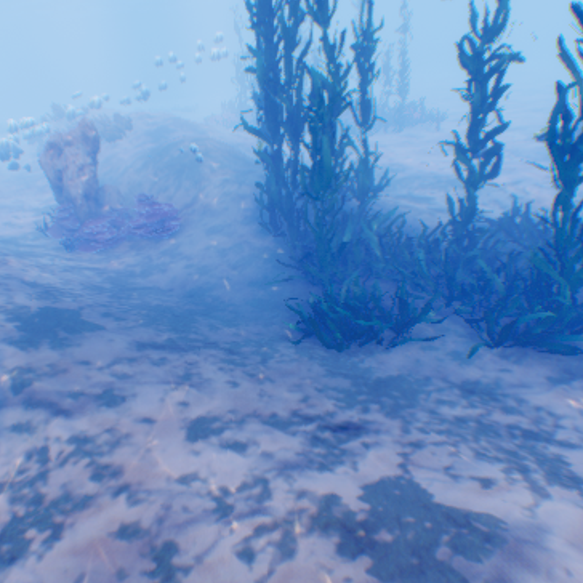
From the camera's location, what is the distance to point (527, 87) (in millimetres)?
41578

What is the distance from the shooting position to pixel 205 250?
11311 millimetres

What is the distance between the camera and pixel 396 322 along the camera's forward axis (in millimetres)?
7734

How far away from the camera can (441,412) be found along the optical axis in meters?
6.07

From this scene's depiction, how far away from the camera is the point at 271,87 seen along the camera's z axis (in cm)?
1017

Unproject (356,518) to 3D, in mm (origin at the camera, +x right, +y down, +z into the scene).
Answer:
(475, 1745, 3993)

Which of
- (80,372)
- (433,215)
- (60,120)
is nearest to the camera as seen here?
(80,372)

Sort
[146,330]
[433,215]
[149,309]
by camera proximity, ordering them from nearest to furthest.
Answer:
[146,330] < [149,309] < [433,215]

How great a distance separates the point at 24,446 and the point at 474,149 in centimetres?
804

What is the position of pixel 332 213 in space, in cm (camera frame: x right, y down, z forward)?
(72, -149, 1015)

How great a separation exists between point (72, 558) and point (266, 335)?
15.6 ft

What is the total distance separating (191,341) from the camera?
284 inches

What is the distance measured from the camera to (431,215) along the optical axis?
500 inches

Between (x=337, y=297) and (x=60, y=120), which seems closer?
(x=337, y=297)

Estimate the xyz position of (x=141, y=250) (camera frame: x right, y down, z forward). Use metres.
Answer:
(-3.75, -1.00, 12.33)

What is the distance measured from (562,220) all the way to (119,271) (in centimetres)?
838

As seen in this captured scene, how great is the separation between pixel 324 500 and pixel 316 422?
1.27 m

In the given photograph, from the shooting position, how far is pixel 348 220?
35.1ft

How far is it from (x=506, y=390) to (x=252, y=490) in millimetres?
4050

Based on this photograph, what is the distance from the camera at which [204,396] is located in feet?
18.5

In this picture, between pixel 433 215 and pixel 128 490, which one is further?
pixel 433 215

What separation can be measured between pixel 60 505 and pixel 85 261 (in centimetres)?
841

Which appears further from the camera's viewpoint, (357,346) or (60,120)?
(60,120)
